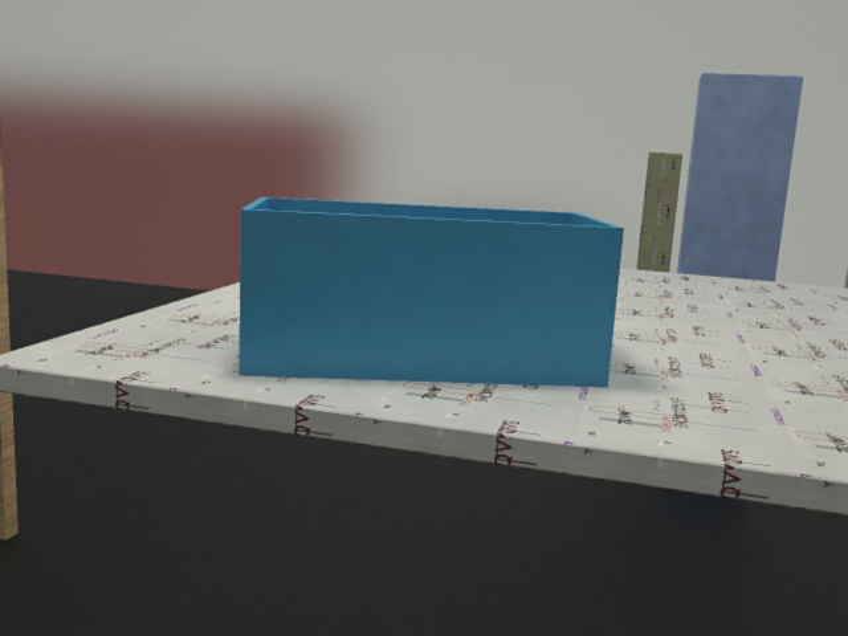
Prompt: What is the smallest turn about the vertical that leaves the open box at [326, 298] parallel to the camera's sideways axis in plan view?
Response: 4 deg

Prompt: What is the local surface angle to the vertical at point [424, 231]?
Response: 0 deg

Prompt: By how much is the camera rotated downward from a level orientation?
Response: 11 deg

